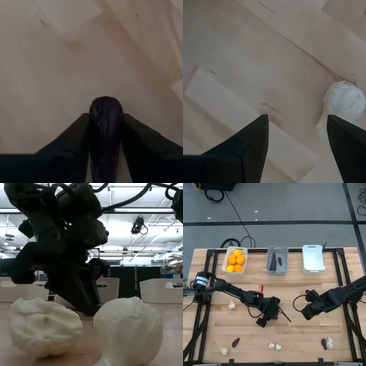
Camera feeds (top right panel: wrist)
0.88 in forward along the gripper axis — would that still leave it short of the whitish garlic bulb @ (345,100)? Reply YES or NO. YES
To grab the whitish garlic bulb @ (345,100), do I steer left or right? right
